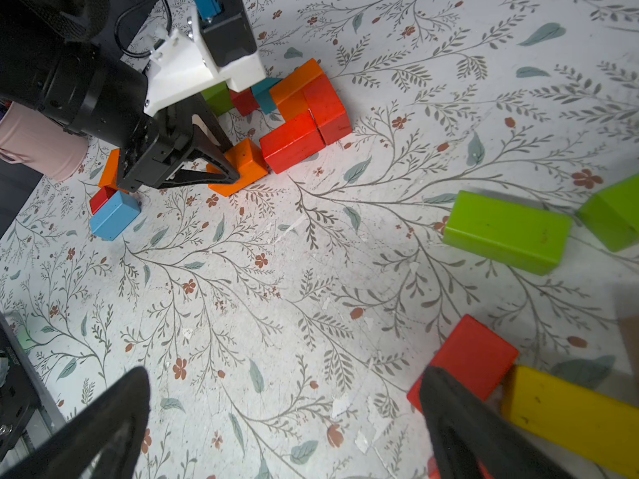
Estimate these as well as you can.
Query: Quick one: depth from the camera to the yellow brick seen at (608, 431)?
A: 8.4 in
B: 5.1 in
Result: B
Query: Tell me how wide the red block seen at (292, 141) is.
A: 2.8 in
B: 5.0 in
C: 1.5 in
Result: C
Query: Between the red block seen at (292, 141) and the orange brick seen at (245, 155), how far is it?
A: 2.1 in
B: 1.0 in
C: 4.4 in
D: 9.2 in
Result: A
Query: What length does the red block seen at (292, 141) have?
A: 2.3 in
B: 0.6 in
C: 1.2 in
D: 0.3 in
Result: A
